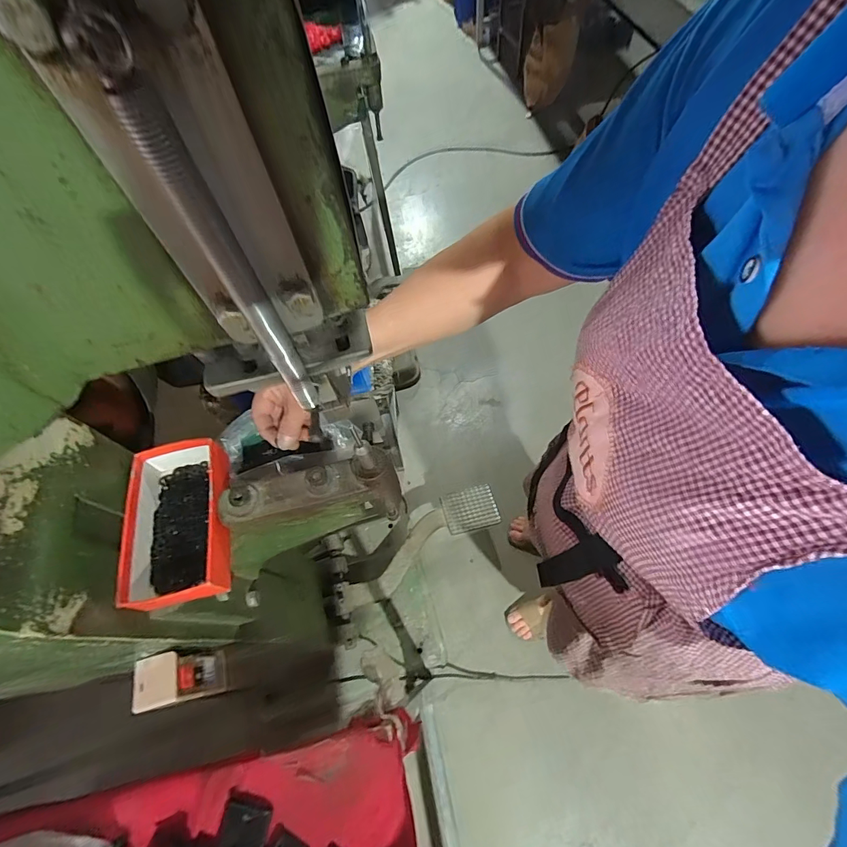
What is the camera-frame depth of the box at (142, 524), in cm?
43.2
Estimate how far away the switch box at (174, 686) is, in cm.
48.9
